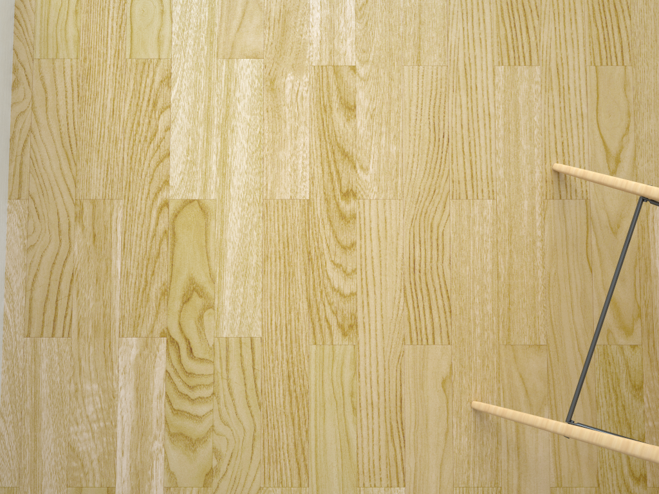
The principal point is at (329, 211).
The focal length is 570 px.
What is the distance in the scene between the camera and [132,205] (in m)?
0.93

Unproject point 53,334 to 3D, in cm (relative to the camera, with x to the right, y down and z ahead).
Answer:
(-44, 20, 91)

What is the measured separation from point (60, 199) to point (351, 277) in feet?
1.60

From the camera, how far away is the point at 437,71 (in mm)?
940

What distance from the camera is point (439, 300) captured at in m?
0.92

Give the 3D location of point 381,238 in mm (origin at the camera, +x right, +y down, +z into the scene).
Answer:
(85, 45, 922)

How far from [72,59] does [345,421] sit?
0.74 metres

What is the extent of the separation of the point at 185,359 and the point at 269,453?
0.20 meters

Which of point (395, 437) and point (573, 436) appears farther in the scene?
point (395, 437)

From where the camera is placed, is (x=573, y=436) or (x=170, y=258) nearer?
(x=573, y=436)

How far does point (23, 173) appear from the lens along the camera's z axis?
3.05 ft

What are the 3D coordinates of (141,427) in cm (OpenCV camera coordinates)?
(-30, 34, 90)

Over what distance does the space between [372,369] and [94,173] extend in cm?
55

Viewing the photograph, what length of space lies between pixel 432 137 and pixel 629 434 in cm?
57

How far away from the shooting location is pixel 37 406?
0.91 m

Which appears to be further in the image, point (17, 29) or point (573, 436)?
point (17, 29)

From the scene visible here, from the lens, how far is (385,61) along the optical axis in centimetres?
94

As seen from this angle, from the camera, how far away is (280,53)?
94 cm

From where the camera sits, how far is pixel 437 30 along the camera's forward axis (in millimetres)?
944

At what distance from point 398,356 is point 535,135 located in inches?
16.7

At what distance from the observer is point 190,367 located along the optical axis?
91cm
